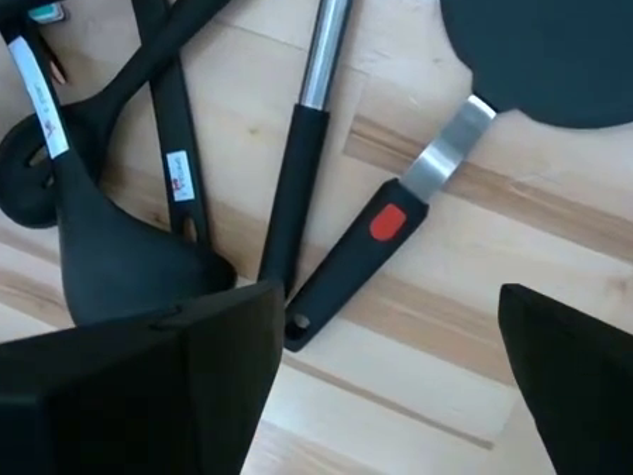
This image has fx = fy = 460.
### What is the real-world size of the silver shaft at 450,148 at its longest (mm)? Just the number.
58

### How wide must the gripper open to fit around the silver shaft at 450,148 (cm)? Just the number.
1.7

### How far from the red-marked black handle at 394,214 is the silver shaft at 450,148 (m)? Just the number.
0.043

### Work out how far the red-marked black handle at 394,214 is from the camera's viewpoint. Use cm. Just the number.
22.4

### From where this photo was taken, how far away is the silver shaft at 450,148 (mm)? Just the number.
224

